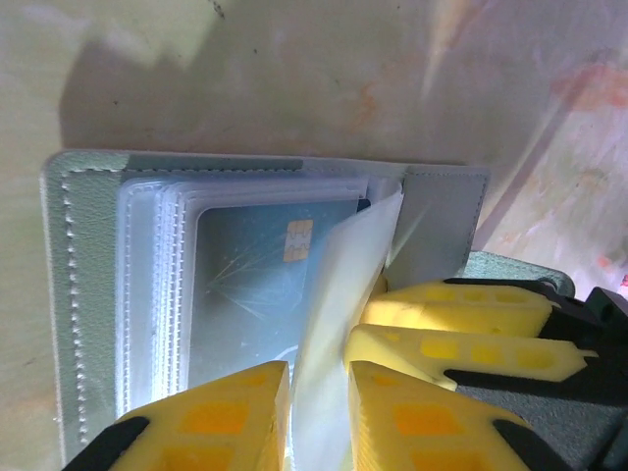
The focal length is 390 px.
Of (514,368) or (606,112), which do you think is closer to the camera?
(514,368)

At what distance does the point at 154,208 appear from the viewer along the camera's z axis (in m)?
0.075

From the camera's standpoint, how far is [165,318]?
0.084m

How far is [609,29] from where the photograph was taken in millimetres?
209

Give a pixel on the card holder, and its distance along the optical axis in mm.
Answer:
[83,294], 76 mm

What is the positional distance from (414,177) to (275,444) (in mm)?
93

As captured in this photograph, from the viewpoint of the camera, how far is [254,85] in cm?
9.1

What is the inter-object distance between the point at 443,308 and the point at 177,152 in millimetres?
99

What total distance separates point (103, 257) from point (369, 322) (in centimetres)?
9.5

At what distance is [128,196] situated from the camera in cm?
7.3

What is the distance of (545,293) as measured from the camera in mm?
137

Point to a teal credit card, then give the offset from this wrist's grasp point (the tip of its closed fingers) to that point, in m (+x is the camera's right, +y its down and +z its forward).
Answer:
(245, 285), offset (-0.017, -0.018, -0.003)

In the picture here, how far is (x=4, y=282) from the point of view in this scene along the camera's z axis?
72mm

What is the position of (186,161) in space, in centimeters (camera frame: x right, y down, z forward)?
(-2.8, -1.6, 8.4)

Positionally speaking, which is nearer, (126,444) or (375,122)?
(126,444)

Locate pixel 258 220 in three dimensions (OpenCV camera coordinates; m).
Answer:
(-0.013, -0.003, 0.088)

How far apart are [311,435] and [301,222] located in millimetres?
80

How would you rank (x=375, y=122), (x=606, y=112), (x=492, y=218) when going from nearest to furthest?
(x=375, y=122)
(x=492, y=218)
(x=606, y=112)

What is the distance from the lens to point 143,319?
0.269 ft
